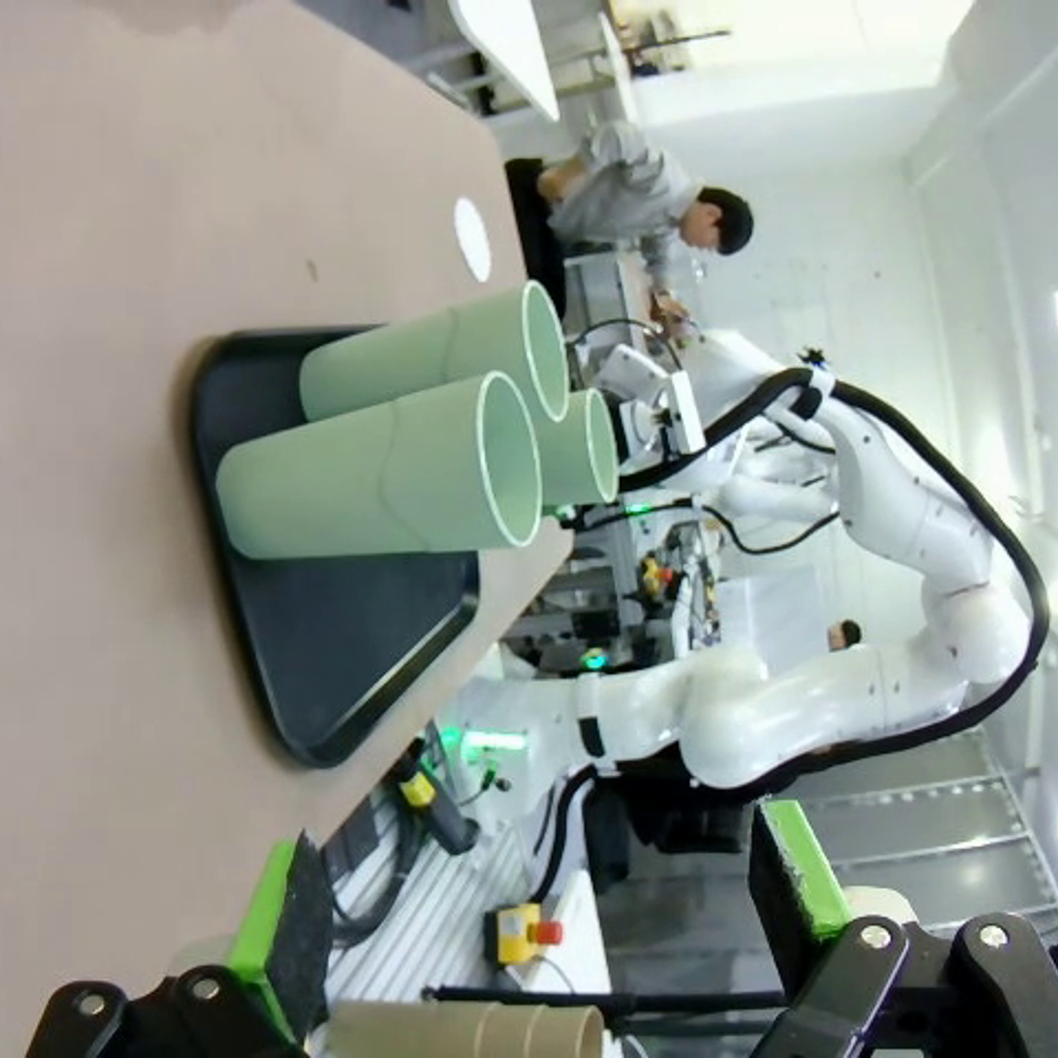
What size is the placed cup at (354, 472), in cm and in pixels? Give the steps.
True size ~ 17.3 cm
Edge pixels: (216, 484), (539, 456)
Size in the image = sqrt((539 - 216)**2 + (484 - 456)**2) = 324 px
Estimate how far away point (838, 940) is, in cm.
8.8
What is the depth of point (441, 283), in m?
0.76
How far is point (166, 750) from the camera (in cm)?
35.6
